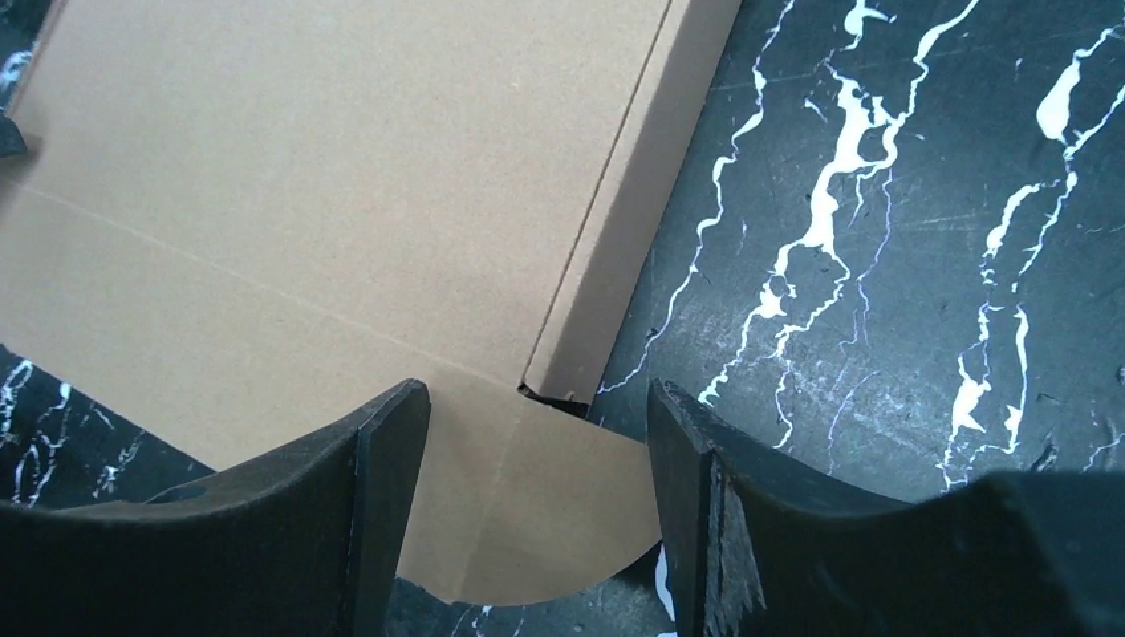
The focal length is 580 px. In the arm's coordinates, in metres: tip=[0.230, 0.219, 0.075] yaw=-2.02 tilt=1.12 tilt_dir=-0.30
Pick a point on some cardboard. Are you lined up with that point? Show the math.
Cardboard: pixel (333, 198)
Spot straight below the gripper: (536, 393)
Offset right in the image ≈ -0.063 m
Offset up in the image ≈ 0.062 m
Image right, in the arm's axes = (cos(yaw), sin(yaw)) = (cos(-2.02), sin(-2.02)) = (-0.434, -0.901)
Image up, in the arm's axes = (-sin(yaw), cos(yaw)) = (0.901, -0.434)
Move = offset right · image right + offset up · image up = -0.063 · (-0.434, -0.901) + 0.062 · (0.901, -0.434) = (0.083, 0.030) m
Goal = tip + move = (0.230, 0.219) + (0.083, 0.030) = (0.313, 0.249) m
Distance to move = √(0.083² + 0.030²) = 0.088 m
Lined up (within 0.02 m)? 0.088 ≥ 0.02, so no
